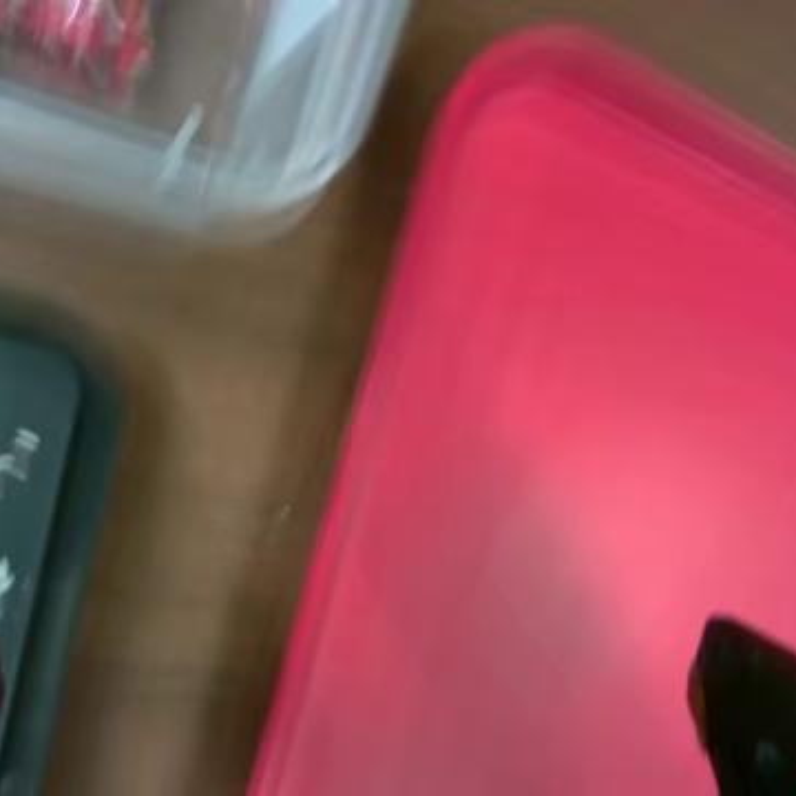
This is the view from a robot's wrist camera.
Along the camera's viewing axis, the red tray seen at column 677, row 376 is 281 mm out.
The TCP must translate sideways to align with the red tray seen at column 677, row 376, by 128 mm to the right.
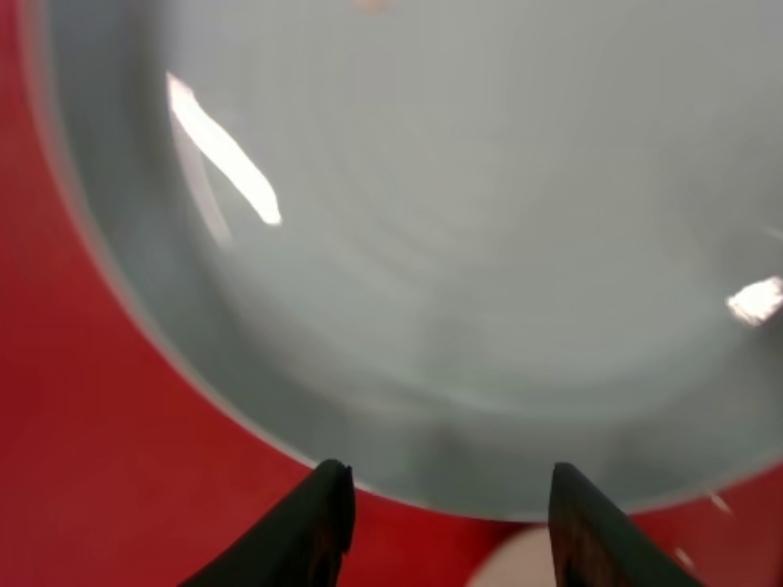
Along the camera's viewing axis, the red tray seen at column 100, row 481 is 133 mm out.
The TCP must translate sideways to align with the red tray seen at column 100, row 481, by 87 mm to the left.
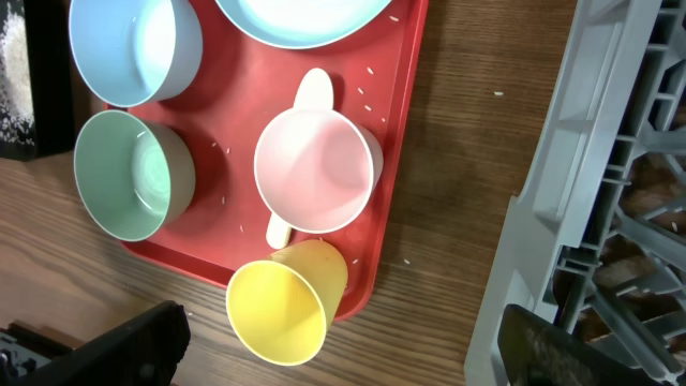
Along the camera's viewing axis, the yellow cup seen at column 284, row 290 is 291 mm out.
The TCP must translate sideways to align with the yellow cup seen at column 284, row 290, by 47 mm to the left.
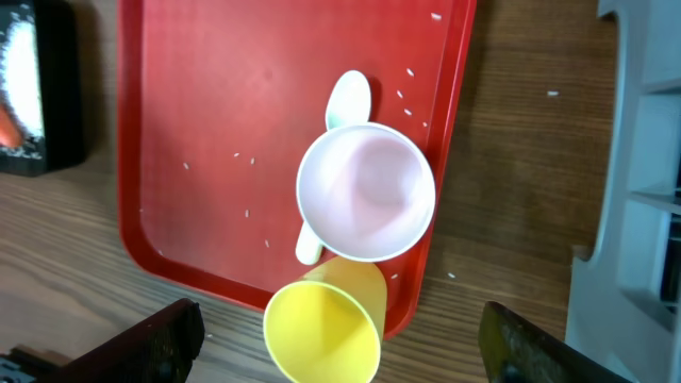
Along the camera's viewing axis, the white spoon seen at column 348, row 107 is 255 mm out.
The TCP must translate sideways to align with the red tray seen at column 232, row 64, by 90 mm to the left.
